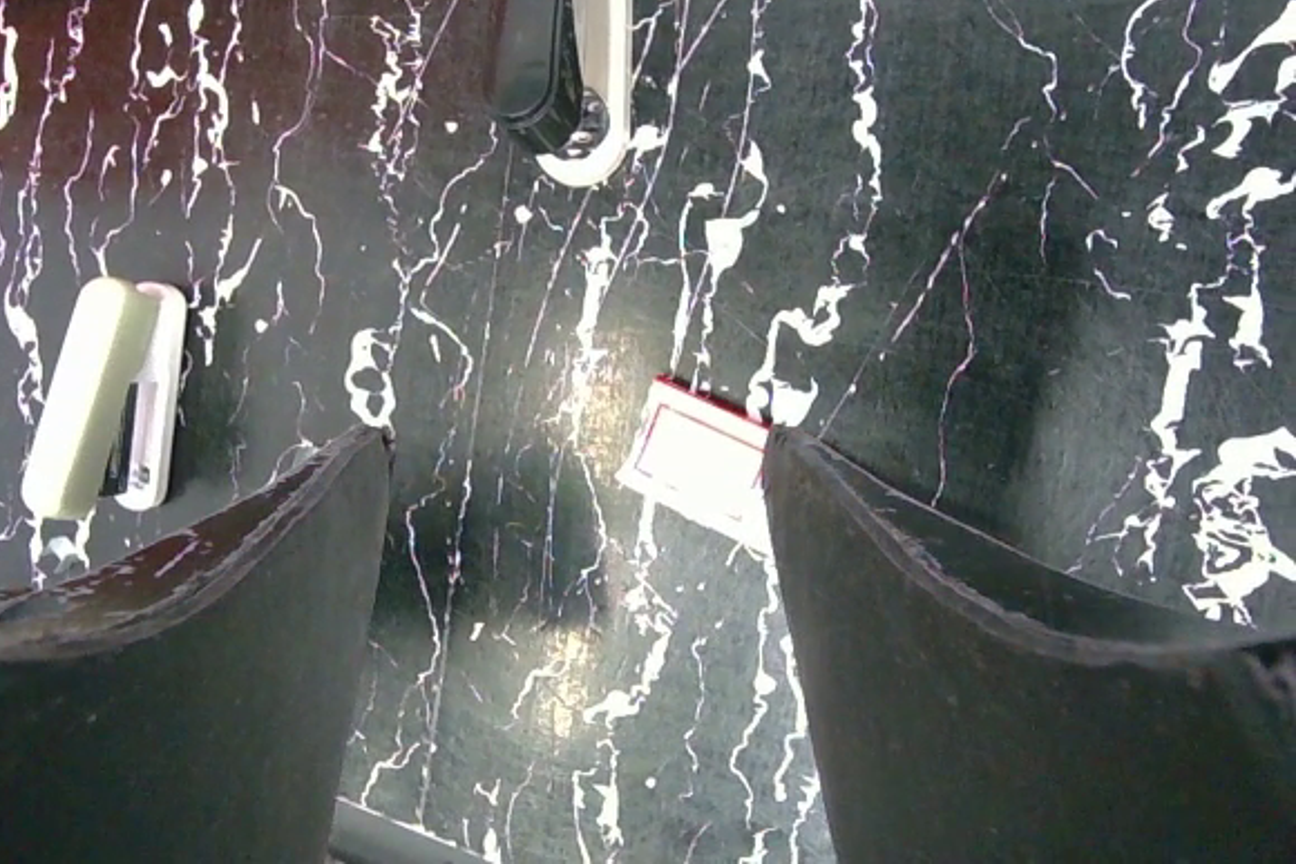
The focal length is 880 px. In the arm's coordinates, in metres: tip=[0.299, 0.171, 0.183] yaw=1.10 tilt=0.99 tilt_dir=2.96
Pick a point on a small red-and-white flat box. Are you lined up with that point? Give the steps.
Small red-and-white flat box: at (704, 465)
Where the gripper would land if it went straight down: (778, 417)
Offset right in the image ≈ -0.023 m
Offset up in the image ≈ -0.016 m
Image right, in the arm's axes = (cos(yaw), sin(yaw)) = (cos(1.10), sin(1.10)) = (0.454, 0.891)
Image up, in the arm's axes = (-sin(yaw), cos(yaw)) = (-0.891, 0.454)
Move = offset right · image right + offset up · image up = -0.023 · (0.454, 0.891) + (-0.016) · (-0.891, 0.454) = (0.004, -0.028) m
Target = tip + move = (0.299, 0.171) + (0.004, -0.028) = (0.303, 0.143) m
Length of the move = √(0.004² + (-0.028)²) = 0.028 m
Lined up (within 0.02 m)? 0.028 ≥ 0.02, so no
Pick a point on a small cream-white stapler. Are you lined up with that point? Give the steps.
Small cream-white stapler: at (101, 398)
Where the gripper would land if it went straight down: (778, 417)
Offset right in the image ≈ -0.275 m
Offset up in the image ≈ 0.007 m
Image right, in the arm's axes = (cos(yaw), sin(yaw)) = (cos(1.10), sin(1.10)) = (0.454, 0.891)
Image up, in the arm's axes = (-sin(yaw), cos(yaw)) = (-0.891, 0.454)
Move = offset right · image right + offset up · image up = -0.275 · (0.454, 0.891) + 0.007 · (-0.891, 0.454) = (-0.131, -0.242) m
Target = tip + move = (0.299, 0.171) + (-0.131, -0.242) = (0.168, -0.071) m
Length of the move = √((-0.131)² + (-0.242)²) = 0.275 m
Lined up (within 0.02 m)? 0.275 ≥ 0.02, so no
